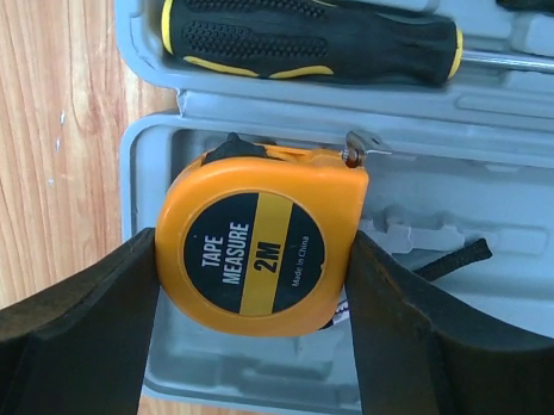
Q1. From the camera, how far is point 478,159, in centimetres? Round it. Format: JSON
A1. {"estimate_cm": 14}

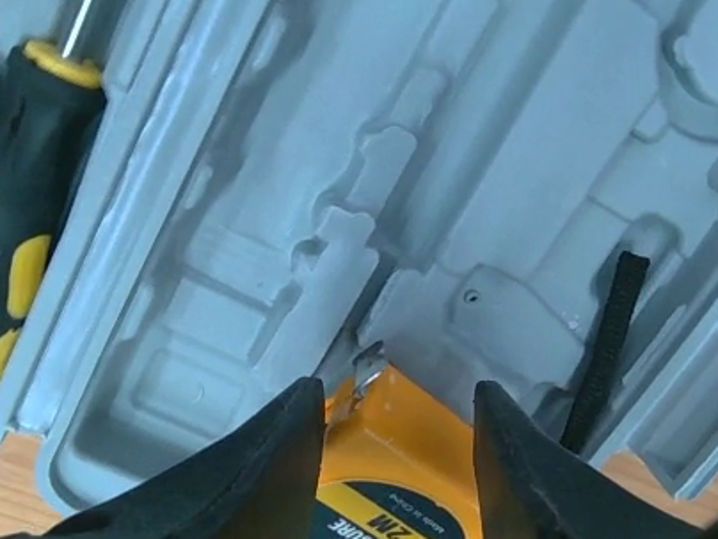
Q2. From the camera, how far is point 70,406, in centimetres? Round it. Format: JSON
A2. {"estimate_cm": 16}

